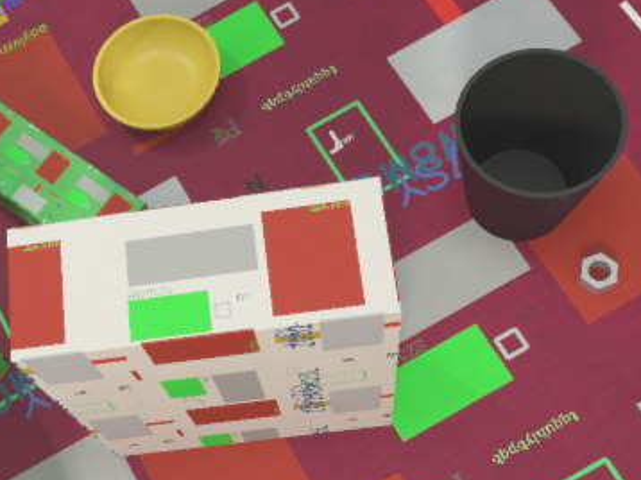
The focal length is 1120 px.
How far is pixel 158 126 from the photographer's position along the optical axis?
0.694 meters

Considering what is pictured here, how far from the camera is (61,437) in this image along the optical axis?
2.122 feet

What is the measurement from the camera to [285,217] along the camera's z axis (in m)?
0.464

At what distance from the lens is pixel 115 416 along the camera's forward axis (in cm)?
55.1

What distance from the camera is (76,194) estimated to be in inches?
26.20

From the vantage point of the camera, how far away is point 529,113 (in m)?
0.667

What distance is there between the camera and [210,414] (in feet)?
1.872

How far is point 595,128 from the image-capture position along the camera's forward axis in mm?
638

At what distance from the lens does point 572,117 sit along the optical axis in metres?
0.653
